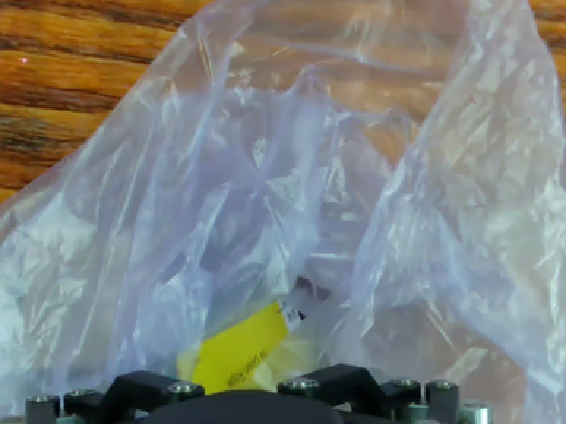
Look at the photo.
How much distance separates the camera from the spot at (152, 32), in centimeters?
34.6 cm
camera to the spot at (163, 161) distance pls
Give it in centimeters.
26.8 cm
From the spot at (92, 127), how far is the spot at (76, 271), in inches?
4.1 in
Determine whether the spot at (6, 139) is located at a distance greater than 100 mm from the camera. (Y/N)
Y
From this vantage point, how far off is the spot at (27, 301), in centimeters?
26.6 cm
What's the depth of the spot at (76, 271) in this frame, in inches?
10.3 in
